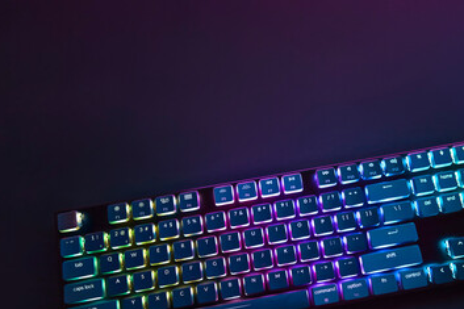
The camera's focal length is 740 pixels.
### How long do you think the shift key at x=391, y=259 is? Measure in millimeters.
About 50 millimeters

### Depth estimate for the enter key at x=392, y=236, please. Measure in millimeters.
About 620 millimeters

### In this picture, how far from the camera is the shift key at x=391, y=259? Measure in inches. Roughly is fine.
About 24 inches

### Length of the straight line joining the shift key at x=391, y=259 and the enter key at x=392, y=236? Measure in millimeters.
About 20 millimeters

